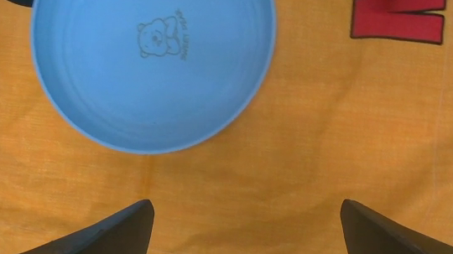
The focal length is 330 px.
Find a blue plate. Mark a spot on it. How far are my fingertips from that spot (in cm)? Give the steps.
Where the fingertips would meet: at (243, 205), depth: about 14.9 cm
Blue plate: at (153, 51), depth: about 28.0 cm
Forward = object depth - fingertip depth = 28.0 - 14.9 = 13.1 cm
Right of the fingertips: about -7.8 cm
Down from the fingertips: about -11.7 cm
Total distance = sqrt(forward^2 + right^2 + down^2) = sqrt(13.1^2 + (-7.8)^2 + (-11.7)^2) = 19.2 cm
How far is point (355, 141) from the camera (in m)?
0.269
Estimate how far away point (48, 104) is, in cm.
28.7
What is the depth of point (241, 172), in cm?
27.6
